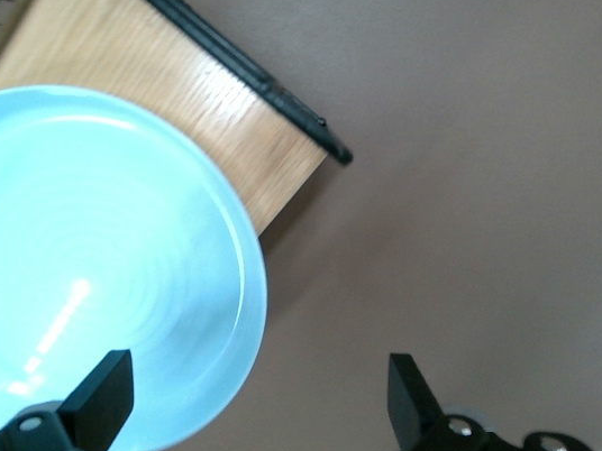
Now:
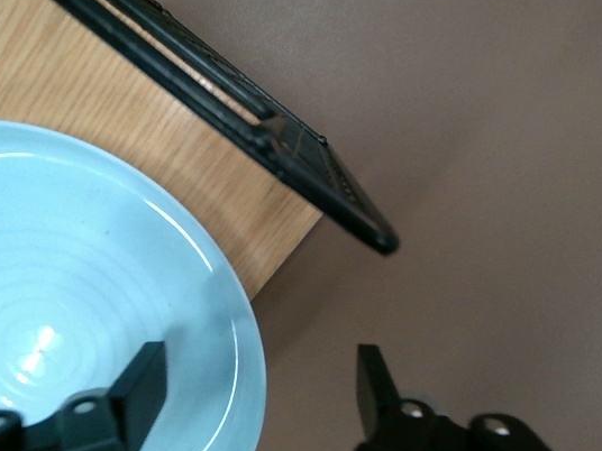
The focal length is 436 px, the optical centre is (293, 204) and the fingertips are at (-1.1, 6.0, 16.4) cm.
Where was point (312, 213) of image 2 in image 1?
[307, 167]
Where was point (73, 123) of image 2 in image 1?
[120, 92]
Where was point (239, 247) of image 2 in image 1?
[249, 194]
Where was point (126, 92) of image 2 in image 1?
[162, 68]
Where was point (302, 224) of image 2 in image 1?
[299, 177]
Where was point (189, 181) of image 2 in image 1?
[209, 140]
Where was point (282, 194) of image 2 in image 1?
[283, 153]
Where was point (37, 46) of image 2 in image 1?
[94, 31]
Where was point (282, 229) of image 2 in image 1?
[282, 181]
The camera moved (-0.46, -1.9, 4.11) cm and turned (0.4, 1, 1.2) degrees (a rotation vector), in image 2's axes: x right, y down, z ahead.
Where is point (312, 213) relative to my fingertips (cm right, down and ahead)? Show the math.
Match in image 1: (307, 167)
Lens distortion: small
Without the rotation = (307, 167) rotated by (-0.4, -1, -1.2) degrees = (299, 170)
Disparity in y = 170 - 213 = -43 px
Pixels from centre = 170 - 204 = -34 px
Depth = (focal length * move down - pixels from centre * move ahead) / disparity = (436 * (-1.9) - (-34) * 4.11) / (-43) = (-828.4 - (-139.74)) / (-43) = -688.66 / (-43) = 16.0 cm
Right of the camera = (x - centre x) * depth / focal length = (312 - 293) * 16.0 / 436 = 0.7 cm
Down from the camera = (y - centre y) * depth / focal length = (213 - 204) * 16.0 / 436 = 0.3 cm
Offset = (right, down, depth) - fingertips = (0.7, 0.3, 16.0) - (-1.1, 6.0, 16.4) = (1.8, -5.7, -0.4) cm
If I closed now, would that point be between the fingertips? no
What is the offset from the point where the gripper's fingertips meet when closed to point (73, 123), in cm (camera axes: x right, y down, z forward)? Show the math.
Match in image 1: (120, 92)
Lens distortion: small
Without the rotation = (120, 92) rotated by (-0.4, -1, -1.2) degrees = (109, 98)
Disparity in x = 109 - 73 = 36 px
Pixels from centre = 109 - 293 = -184 px
Depth = (focal length * move right - pixels from centre * move ahead) / disparity = (436 * (-0.46) - (-184) * 4.11) / 36 = (-200.56 - (-756.24)) / 36 = 555.68 / 36 = 15.4 cm
Right of the camera = (x - centre x) * depth / focal length = (73 - 293) * 15.4 / 436 = -7.8 cm
Down from the camera = (y - centre y) * depth / focal length = (123 - 204) * 15.4 / 436 = -2.9 cm
Offset = (right, down, depth) - fingertips = (-7.8, -2.9, 15.4) - (-1.1, 6.0, 16.4) = (-6.7, -8.9, -1.0) cm
If I closed now, would that point be between the fingertips? no
